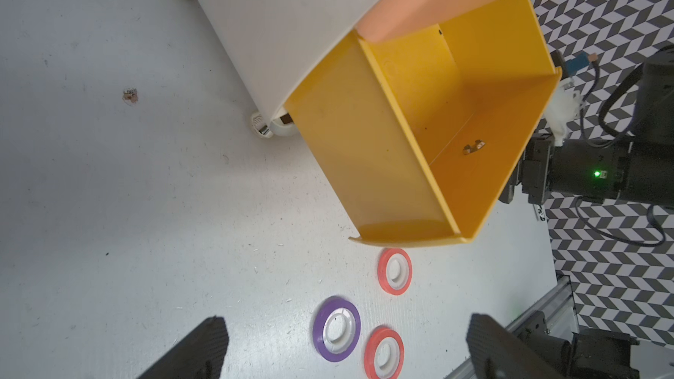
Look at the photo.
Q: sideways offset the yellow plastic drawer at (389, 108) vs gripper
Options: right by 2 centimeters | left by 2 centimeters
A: right by 2 centimeters
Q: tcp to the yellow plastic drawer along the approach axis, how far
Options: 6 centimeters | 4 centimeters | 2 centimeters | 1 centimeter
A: 4 centimeters
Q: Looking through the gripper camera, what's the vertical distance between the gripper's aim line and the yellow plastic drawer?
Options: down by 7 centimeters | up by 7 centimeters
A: up by 7 centimeters
